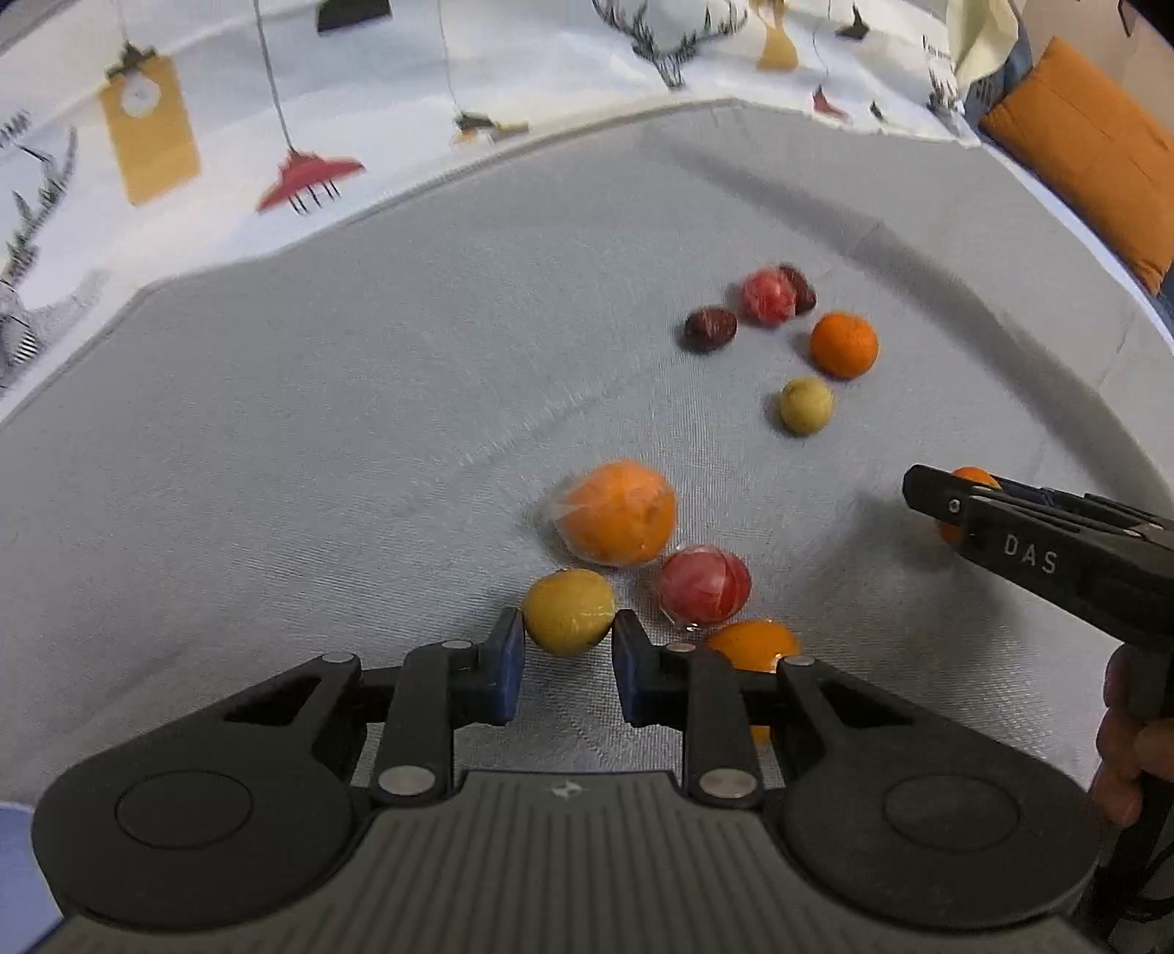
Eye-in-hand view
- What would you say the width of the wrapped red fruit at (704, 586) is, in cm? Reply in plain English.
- The real-world width of the wrapped red fruit at (704, 586) is close to 3.3 cm.
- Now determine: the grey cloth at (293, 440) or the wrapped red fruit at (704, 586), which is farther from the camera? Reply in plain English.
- When the grey cloth at (293, 440) and the wrapped red fruit at (704, 586) are compared by camera distance, the farther is the grey cloth.
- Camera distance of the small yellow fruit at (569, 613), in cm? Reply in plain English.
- The distance from the camera to the small yellow fruit at (569, 613) is 14.0 cm.
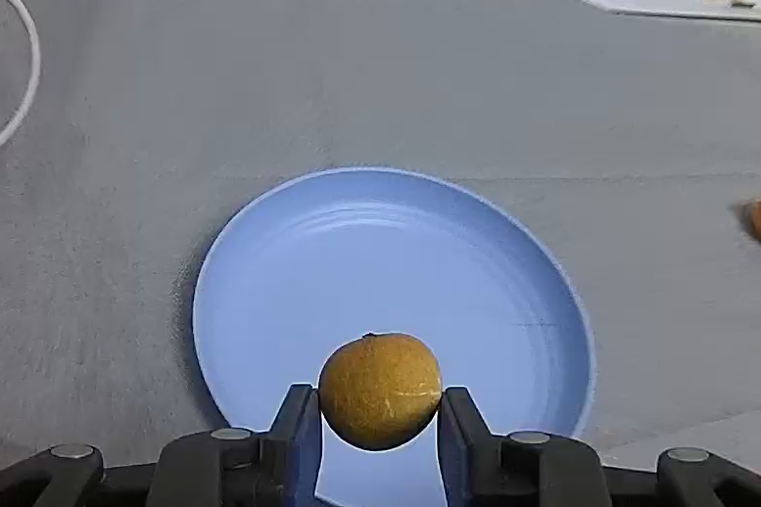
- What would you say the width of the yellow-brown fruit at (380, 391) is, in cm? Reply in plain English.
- The real-world width of the yellow-brown fruit at (380, 391) is close to 2.4 cm.
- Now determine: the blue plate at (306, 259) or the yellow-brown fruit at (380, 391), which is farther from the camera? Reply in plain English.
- When the blue plate at (306, 259) and the yellow-brown fruit at (380, 391) are compared by camera distance, the farther is the blue plate.
